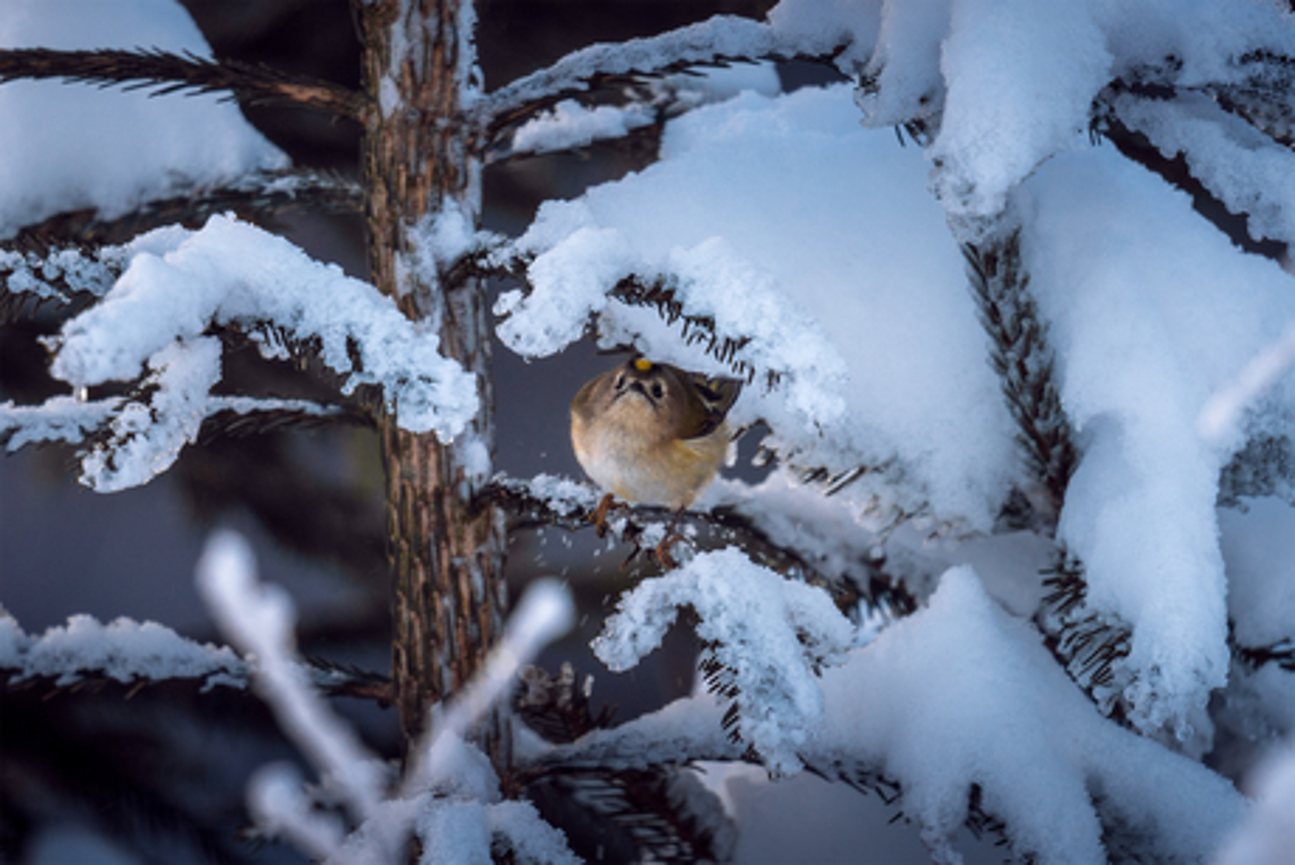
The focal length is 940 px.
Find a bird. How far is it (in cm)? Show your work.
Location: (651, 435)
Opposite edges: (581, 466), (741, 387)
Span in the image = sqrt((741 - 581)**2 + (466 - 387)**2) = 178 px
Actual span ~ 6.0 cm
Depth = focal length * actual span / span in the image = 940 * 6.0 / 178 = 31.7 cm
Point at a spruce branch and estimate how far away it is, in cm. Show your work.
Location: (716, 522)
Opposite edges: (485, 488), (913, 595)
Span in the image = sqrt((913 - 485)**2 + (595 - 488)**2) = 441 px
Actual span ~ 13.2 cm
Depth = focal length * actual span / span in the image = 940 * 13.2 / 441 = 28.1 cm
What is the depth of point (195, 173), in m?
0.28
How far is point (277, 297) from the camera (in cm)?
17.8
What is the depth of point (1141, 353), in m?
0.22
